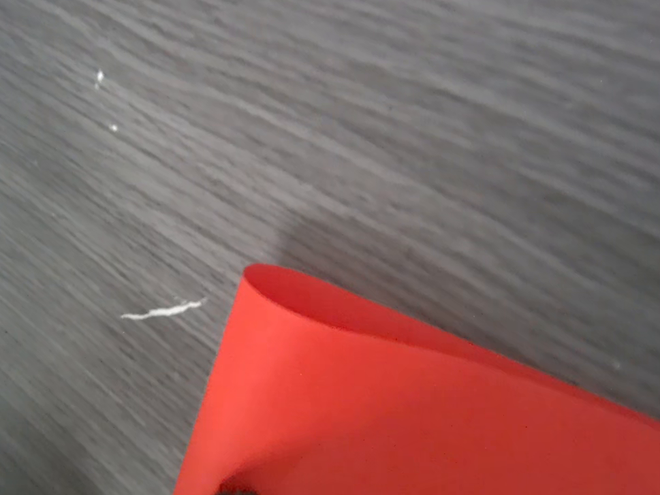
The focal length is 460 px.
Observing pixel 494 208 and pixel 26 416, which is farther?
pixel 26 416

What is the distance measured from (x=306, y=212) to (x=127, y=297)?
5.0 cm

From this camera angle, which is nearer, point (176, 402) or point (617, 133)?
point (617, 133)

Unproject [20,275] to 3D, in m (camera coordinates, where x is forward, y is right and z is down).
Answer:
(0.113, -0.086, 0.007)

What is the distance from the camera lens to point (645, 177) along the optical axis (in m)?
0.082

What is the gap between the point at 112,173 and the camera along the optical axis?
0.342 ft

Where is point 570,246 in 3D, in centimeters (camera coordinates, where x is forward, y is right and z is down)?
(8.4, 3.8, 0.0)

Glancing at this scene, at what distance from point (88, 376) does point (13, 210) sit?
0.157ft

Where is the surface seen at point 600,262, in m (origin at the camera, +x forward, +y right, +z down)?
(0.084, 0.042, 0.002)

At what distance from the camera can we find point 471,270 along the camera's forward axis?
0.088 metres

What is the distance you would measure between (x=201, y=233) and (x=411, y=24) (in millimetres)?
57

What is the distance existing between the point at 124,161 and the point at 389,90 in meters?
0.062

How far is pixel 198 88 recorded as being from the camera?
9.8cm

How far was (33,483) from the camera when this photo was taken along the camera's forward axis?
117 millimetres

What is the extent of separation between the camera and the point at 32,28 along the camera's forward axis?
0.108m

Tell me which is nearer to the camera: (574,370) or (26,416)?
(574,370)

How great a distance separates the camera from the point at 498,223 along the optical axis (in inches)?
3.41

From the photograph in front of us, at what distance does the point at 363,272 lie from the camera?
0.092m

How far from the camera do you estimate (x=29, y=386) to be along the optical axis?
0.376ft

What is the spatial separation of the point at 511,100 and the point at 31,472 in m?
0.145
